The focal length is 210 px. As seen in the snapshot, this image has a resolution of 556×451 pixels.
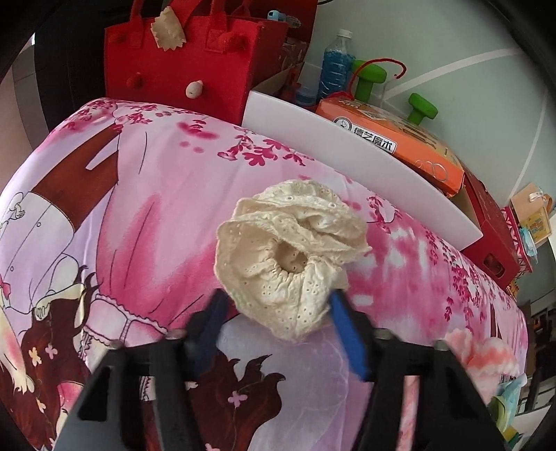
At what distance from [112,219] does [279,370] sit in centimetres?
14.9

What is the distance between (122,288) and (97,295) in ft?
0.063

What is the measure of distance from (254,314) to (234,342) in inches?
0.82

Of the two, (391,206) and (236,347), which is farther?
(391,206)

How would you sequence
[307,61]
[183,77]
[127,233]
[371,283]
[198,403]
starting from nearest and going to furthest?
[198,403] < [127,233] < [371,283] < [183,77] < [307,61]

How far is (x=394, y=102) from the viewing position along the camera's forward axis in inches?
14.62

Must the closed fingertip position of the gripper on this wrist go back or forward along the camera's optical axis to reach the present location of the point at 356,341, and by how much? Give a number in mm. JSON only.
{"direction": "back", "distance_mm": 55}

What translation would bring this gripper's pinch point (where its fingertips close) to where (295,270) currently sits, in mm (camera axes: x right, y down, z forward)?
(11, -16, -7)

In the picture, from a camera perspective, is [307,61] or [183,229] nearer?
[183,229]

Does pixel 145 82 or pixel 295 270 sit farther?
pixel 145 82

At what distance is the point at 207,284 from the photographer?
0.401ft

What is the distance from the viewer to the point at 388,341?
0.226 feet

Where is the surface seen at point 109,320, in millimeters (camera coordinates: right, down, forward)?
(-99, 48, 90)

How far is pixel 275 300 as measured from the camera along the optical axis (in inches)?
4.59

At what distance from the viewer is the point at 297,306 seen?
0.373ft

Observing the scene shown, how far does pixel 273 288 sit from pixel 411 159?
24.7 centimetres

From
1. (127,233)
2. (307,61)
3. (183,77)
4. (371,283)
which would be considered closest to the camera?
(127,233)

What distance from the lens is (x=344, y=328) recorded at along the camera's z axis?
9.0 centimetres

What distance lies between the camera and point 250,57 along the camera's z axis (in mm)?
160

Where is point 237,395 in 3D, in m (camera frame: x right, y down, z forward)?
(-0.022, 0.088, 0.095)

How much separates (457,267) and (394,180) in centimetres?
15.2

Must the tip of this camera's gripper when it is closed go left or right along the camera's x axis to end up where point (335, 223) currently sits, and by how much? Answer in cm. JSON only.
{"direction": "right", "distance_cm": 3.3}

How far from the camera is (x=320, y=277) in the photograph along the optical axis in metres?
0.114

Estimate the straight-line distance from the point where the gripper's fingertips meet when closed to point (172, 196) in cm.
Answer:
10.2

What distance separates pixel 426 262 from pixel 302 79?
0.454 metres

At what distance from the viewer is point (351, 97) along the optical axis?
30.6 cm

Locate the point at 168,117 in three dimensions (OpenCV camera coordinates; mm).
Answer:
(-120, -134, 185)
